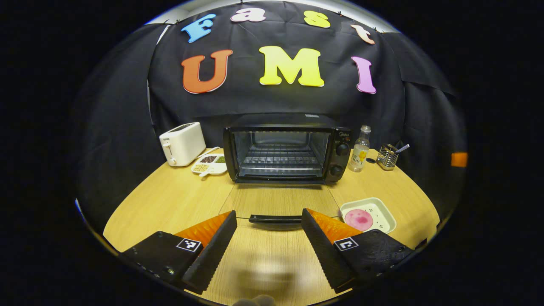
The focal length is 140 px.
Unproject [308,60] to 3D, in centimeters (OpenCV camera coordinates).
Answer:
(19.7, -56.1, 51.2)

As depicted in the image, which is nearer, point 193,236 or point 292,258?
point 193,236

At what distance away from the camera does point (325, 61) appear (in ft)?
1.671

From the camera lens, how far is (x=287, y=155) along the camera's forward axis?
1.503ft

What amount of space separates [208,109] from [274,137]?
1.274 ft

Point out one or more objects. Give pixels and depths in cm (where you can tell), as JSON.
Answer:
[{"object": "open oven", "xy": [282, 153], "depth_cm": 47.6}, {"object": "counter", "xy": [170, 204], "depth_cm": 29.1}, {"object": "white tray", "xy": [384, 212]}]

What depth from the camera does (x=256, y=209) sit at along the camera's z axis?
0.997ft

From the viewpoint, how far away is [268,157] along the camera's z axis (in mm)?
451

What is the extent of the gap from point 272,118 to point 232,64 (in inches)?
18.24

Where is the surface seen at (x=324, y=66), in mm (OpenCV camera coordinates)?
(284, -535, 525)

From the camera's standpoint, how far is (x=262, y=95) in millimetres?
597

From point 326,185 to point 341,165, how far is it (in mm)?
86

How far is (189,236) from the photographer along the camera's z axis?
0.076 m

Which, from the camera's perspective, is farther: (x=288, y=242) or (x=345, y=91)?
(x=345, y=91)

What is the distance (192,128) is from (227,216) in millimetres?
529

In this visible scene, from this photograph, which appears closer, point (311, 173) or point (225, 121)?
point (311, 173)

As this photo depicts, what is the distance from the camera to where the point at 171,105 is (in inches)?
22.46

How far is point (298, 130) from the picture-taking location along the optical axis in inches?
11.85
